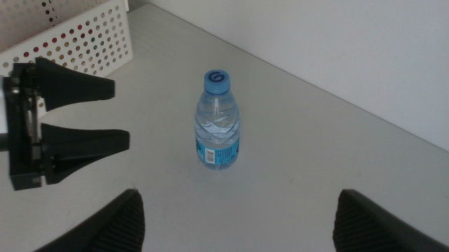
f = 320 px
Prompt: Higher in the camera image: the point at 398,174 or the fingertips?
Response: the point at 398,174

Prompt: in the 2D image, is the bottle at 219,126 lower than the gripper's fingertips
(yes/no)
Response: no

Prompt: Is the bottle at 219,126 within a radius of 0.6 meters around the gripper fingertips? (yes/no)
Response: yes

